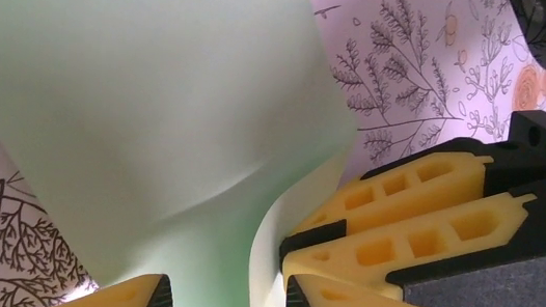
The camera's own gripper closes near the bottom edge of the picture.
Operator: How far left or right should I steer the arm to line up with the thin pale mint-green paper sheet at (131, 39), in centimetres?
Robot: left 2.4 cm
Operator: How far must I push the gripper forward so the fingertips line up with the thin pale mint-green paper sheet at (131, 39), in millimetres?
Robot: 30 mm
